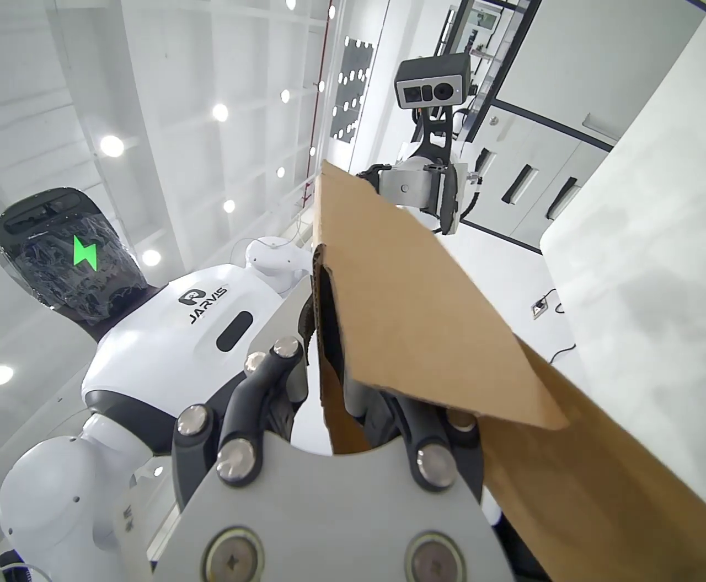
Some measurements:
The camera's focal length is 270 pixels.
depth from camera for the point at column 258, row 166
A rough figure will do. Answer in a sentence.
The camera sees the point at column 258, row 166 at a depth of 212 inches.
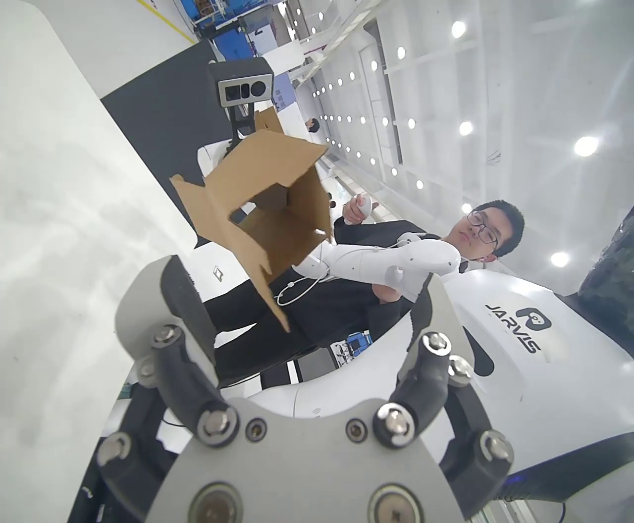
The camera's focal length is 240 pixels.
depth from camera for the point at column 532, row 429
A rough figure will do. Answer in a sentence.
The camera sees the point at column 532, row 429 at a depth of 8 inches.
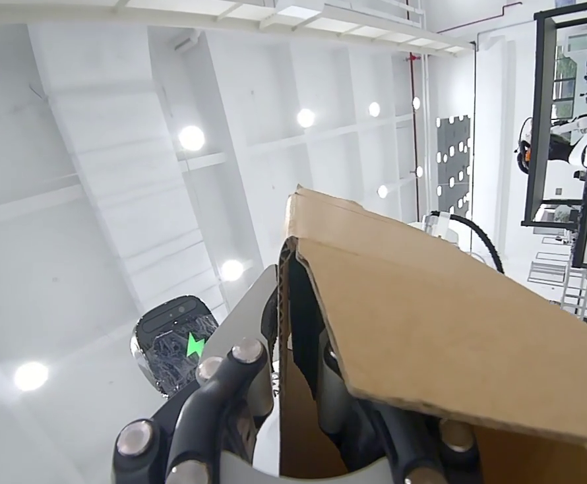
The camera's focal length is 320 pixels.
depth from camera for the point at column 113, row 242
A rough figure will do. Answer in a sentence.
The camera sees the point at column 113, row 242 at a depth of 145 inches.
